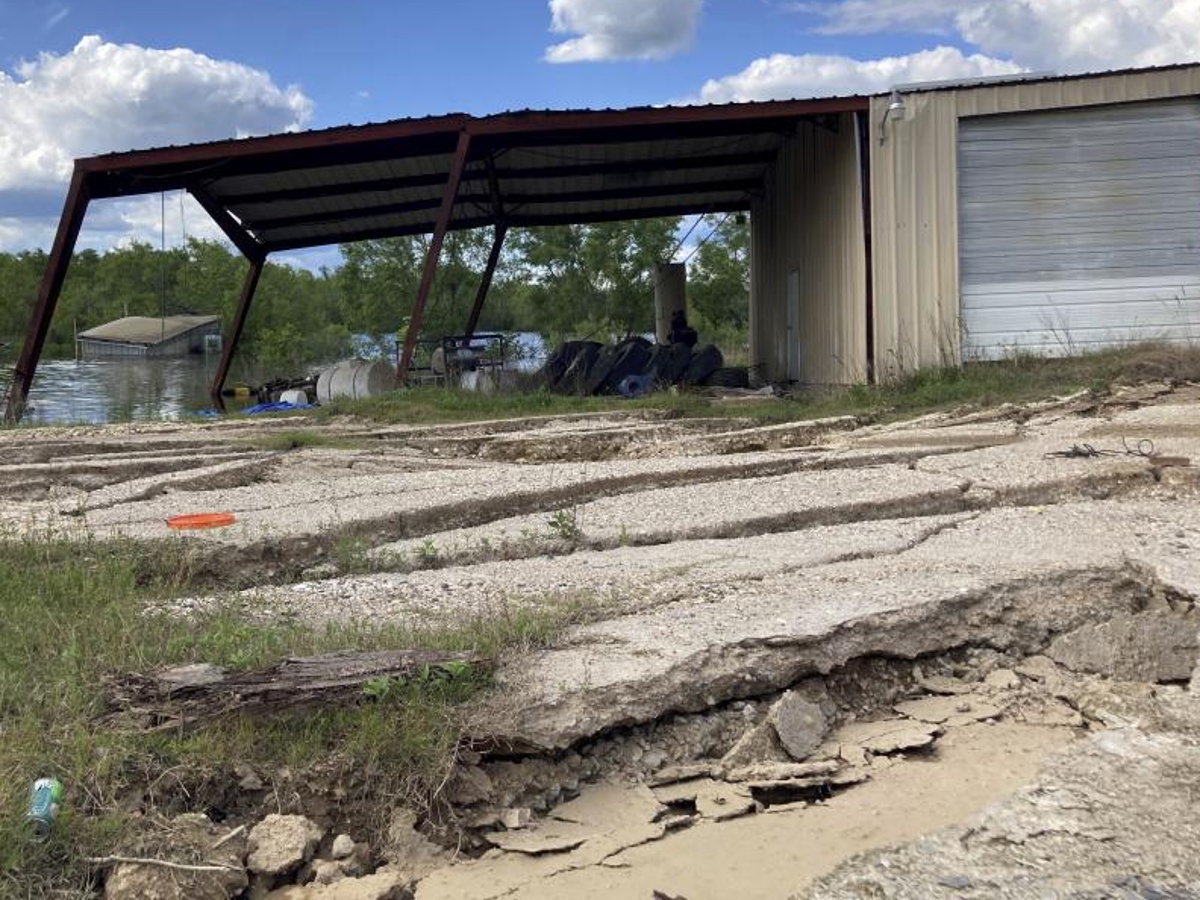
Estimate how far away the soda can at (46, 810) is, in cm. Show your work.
Opposite edges: (48, 777), (38, 836)
Physical size ≈ 15.5 cm
Size in the image = √((48 - 38)² + (836 - 777)²) = 60 px
Focal length ≈ 1010 px
Depth = focal length · physical size / size in the image = 1010 · 15.5 / 60 = 260.9 cm
